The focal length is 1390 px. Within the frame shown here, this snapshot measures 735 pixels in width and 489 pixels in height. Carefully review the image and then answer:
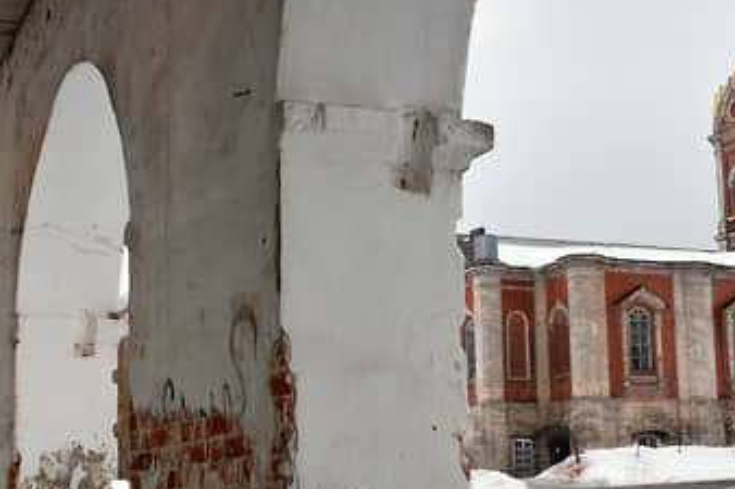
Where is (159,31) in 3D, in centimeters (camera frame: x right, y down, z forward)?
(-72, -74, 479)

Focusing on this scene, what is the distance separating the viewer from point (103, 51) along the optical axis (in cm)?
557

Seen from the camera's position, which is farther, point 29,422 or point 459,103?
point 29,422

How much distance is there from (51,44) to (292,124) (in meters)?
3.26

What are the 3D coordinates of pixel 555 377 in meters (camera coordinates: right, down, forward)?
(5.42, 3.83, 40.14)

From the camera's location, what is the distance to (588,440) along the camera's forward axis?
38759 millimetres

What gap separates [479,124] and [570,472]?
29.8m

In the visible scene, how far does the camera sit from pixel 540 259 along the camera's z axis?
1653 inches

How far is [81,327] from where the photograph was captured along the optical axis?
7.11m

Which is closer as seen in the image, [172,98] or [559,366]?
[172,98]

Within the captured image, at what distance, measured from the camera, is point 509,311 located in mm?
40754

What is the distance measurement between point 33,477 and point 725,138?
141 feet

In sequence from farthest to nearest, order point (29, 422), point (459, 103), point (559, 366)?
point (559, 366) > point (29, 422) > point (459, 103)

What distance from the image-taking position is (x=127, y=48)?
5.22 m

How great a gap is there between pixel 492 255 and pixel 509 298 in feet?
4.61

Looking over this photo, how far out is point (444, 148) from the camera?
3845 millimetres

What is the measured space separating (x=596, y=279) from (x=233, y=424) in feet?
120

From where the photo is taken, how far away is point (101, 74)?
19.1 ft

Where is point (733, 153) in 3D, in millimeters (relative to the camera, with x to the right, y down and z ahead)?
(12341, -3074, 47072)

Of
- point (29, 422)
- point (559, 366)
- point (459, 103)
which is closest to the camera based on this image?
point (459, 103)

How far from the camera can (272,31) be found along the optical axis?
147 inches

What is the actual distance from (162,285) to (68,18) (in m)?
2.13
